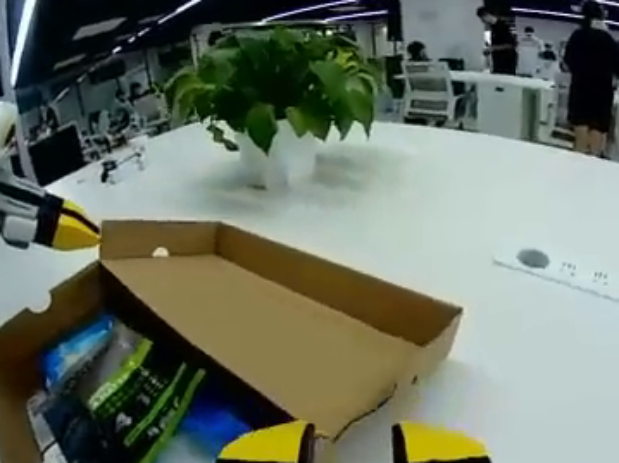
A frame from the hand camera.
Operator: Does the gap between the lens and point (466, 109) exceed 300 in?
Robot: nope
Operator: What's the depth of point (245, 265) in this frame?
Robot: ~16 in
Operator: How far away from the viewer does point (452, 52) sit?
Robot: ~184 in
Operator: depth from camera for point (66, 260)
Robot: ~22 in
Operator: So which is further, point (214, 302) or the green potted plant at (273, 83)?
Robot: the green potted plant at (273, 83)
Operator: Depth comparison between point (326, 131) and point (533, 444): which is farther?
Robot: point (326, 131)
